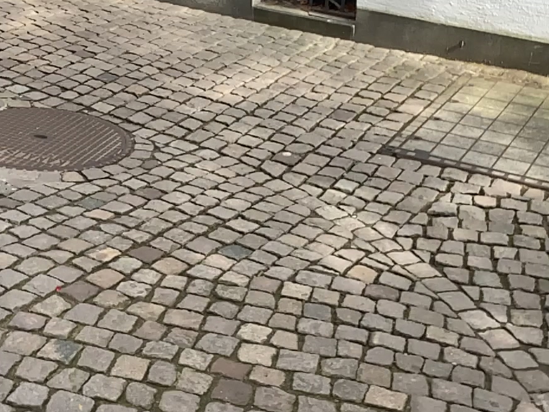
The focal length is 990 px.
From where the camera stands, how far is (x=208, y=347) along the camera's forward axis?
2.62 m

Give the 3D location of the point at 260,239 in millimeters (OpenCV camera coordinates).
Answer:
(-47, 109, 3262)

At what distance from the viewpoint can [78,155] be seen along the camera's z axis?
3.78m

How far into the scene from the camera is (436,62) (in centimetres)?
498

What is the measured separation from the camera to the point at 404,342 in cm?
275

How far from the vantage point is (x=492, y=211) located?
11.8 ft

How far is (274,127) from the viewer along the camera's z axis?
4228 mm

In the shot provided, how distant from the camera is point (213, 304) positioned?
9.27ft

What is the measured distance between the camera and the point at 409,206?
3592 millimetres

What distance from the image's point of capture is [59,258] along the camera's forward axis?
298cm

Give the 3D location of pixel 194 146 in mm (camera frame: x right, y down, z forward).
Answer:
(-321, -241, 3983)
